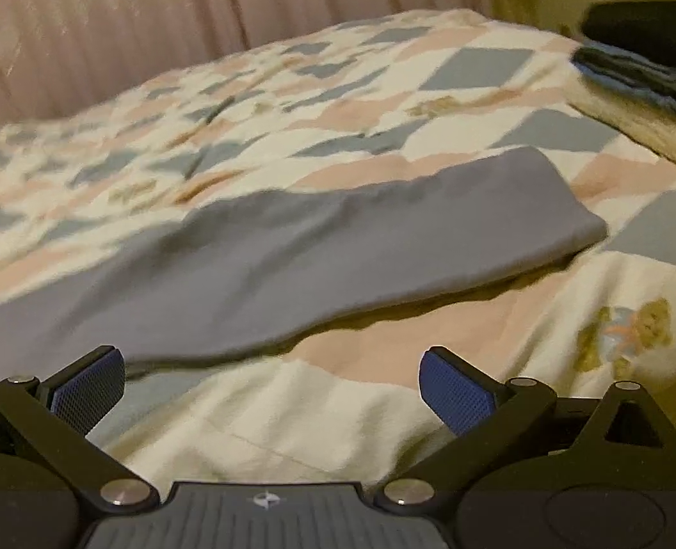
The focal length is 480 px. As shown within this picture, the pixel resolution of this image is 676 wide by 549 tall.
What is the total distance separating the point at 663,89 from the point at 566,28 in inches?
75.73

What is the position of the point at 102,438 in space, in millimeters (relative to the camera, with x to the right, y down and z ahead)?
(-154, 113, 282)

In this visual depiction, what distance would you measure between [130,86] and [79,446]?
2249mm

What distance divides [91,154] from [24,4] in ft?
4.757

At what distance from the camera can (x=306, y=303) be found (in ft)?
1.135

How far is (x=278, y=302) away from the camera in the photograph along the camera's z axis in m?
0.360

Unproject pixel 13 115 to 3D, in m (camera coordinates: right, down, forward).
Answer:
(-1.566, -0.772, 1.859)

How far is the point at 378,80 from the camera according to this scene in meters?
0.819

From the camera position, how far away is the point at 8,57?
1.699m

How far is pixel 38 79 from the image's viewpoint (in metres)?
1.802

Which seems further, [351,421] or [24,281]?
[24,281]

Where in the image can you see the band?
(273, 258)

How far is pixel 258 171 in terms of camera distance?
24.81 inches

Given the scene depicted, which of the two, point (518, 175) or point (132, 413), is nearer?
point (132, 413)

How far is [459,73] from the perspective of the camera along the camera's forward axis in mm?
741

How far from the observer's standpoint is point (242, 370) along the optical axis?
31.0 cm

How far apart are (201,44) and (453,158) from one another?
1.760m
